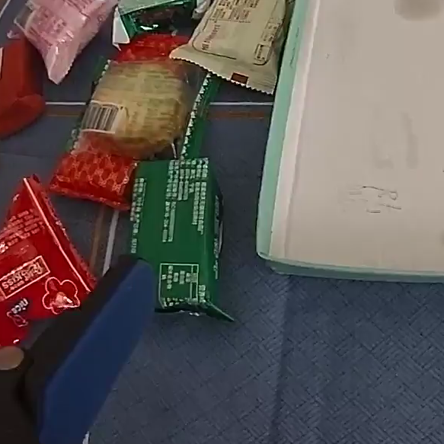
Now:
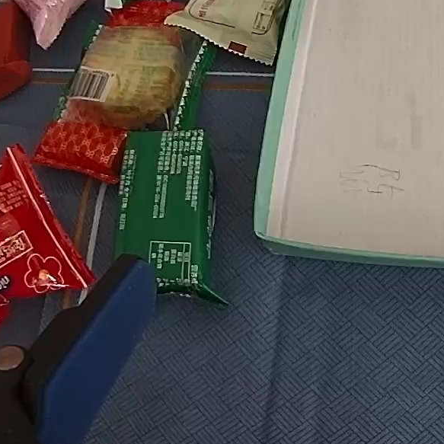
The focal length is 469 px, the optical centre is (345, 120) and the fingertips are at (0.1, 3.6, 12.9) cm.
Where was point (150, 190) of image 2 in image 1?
[159, 216]
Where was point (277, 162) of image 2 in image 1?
[279, 185]
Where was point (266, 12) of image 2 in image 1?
[265, 43]
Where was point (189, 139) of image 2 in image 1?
[195, 167]
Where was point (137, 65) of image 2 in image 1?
[144, 97]
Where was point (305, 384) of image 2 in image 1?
[310, 396]
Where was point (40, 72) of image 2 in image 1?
[53, 106]
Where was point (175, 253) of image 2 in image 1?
[184, 274]
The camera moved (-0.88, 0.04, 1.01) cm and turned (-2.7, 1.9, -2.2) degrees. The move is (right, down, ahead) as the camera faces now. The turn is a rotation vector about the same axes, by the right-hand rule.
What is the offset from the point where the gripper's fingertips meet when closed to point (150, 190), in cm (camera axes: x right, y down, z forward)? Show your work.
Same point in image 1: (159, 216)
Lens distortion: noticeable, but triangulation still works here
With the camera's turn undone = (159, 216) rotated by (2.7, -1.9, 2.2) degrees = (139, 187)
Parallax in x = 139 - 150 = -11 px
Pixels from centre = 139 - 345 = -206 px
Depth = (focal length * move right - pixels from centre * move ahead) / parallax = (469 * (-0.88) - (-206) * 1.01) / (-11) = (-412.72 - (-208.06)) / (-11) = -204.66 / (-11) = 18.6 cm
Right of the camera ~ -8.3 cm
Down from the camera ~ 3.0 cm
From the fingertips = (right, down, depth) - fingertips = (-8.3, 3.0, 18.6) - (0.1, 3.6, 12.9) = (-8.4, -0.6, 5.7) cm
Between the fingers? no
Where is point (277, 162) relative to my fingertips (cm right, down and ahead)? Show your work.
Same point in image 1: (279, 185)
Lens distortion: small
With the camera's turn undone = (279, 185) rotated by (2.7, -1.9, 2.2) degrees = (261, 160)
Parallax in x = 261 - 277 = -16 px
Pixels from centre = 261 - 345 = -84 px
Depth = (focal length * move right - pixels from centre * move ahead) / parallax = (469 * (-0.88) - (-84) * 1.01) / (-16) = (-412.72 - (-84.84)) / (-16) = -327.88 / (-16) = 20.5 cm
Right of the camera = (x - centre x) * depth / focal length = (277 - 345) * 20.5 / 469 = -3.0 cm
Down from the camera = (y - centre y) * depth / focal length = (162 - 120) * 20.5 / 469 = 1.8 cm
From the fingertips = (right, down, depth) - fingertips = (-3.0, 1.8, 20.5) - (0.1, 3.6, 12.9) = (-3.1, -1.8, 7.6) cm
Between the fingers? no
